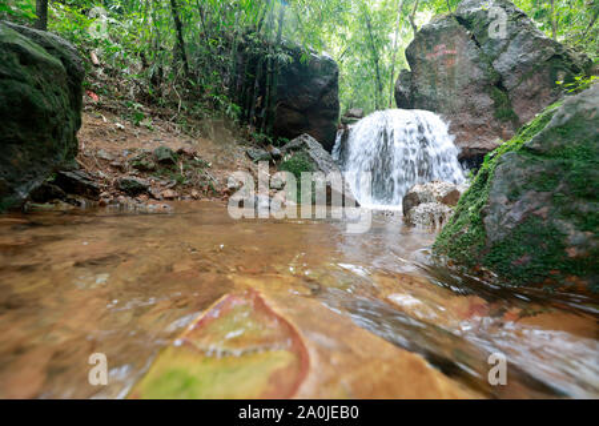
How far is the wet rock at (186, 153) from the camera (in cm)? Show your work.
Edge pixels: (178, 148), (197, 155)
Physical size ≈ 35.4 cm
Size in the image = √((197 − 178)² + (155 − 148)²) = 20 px
Focal length ≈ 260 px
Distance from the camera = focal length × physical size / size in the image = 260 × 35.4 / 20 = 460.2 cm
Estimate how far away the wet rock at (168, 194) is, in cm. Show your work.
Edge pixels: (160, 194), (177, 194)
Physical size ≈ 25.6 cm
Size in the image = 177 − 160 = 17 px
Distance from the camera = focal length × physical size / size in the image = 260 × 25.6 / 17 = 391.5 cm
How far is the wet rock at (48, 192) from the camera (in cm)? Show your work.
Edge pixels: (29, 199), (65, 192)
Physical size ≈ 35.3 cm
Size in the image = √((65 − 29)² + (199 − 192)²) = 37 px
Distance from the camera = focal length × physical size / size in the image = 260 × 35.3 / 37 = 248.1 cm
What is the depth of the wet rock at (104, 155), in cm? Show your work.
Edge pixels: (95, 152), (114, 158)
Physical size ≈ 28.8 cm
Size in the image = √((114 − 95)² + (158 − 152)²) = 20 px
Distance from the camera = focal length × physical size / size in the image = 260 × 28.8 / 20 = 374.4 cm
